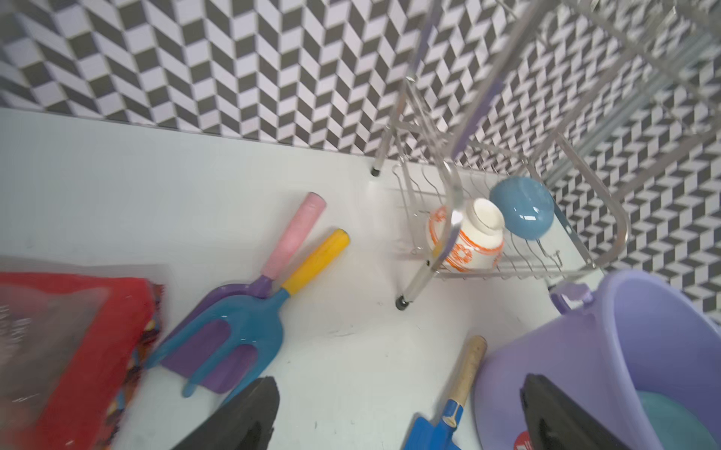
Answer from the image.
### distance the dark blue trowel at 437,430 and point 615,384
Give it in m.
approximately 0.170 m

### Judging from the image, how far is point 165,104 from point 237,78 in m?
approximately 0.102 m

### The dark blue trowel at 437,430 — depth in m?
approximately 0.265 m

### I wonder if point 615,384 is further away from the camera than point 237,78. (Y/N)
N

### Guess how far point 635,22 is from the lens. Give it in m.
approximately 0.406 m

